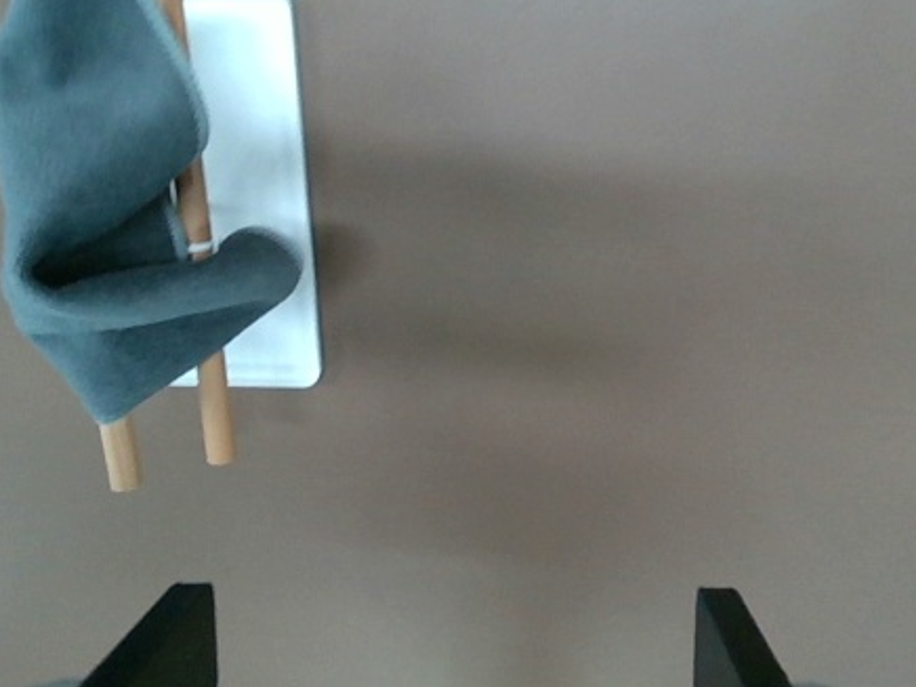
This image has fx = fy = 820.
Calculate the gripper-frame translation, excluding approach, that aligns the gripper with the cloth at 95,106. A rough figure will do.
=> Left 161 mm, then up 124 mm
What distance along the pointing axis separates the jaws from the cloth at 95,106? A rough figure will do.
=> 179 mm
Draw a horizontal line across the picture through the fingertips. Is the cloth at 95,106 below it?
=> No
